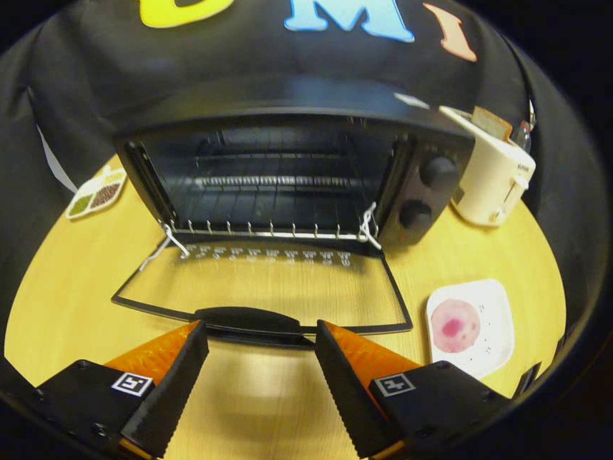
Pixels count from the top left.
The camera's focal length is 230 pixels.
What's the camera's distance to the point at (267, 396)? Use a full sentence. The point at (267, 396) sits 15.3 centimetres from the camera.
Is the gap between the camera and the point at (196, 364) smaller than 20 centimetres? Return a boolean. true
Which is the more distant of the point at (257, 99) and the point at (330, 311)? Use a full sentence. Of the point at (257, 99) and the point at (330, 311), the more distant from the viewpoint is the point at (330, 311).
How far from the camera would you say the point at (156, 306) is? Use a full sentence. From the look of it, the point at (156, 306) is 20.4 centimetres from the camera.
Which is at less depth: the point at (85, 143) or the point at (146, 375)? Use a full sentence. When the point at (85, 143) and the point at (146, 375) are compared by distance to the camera, the closer is the point at (146, 375).
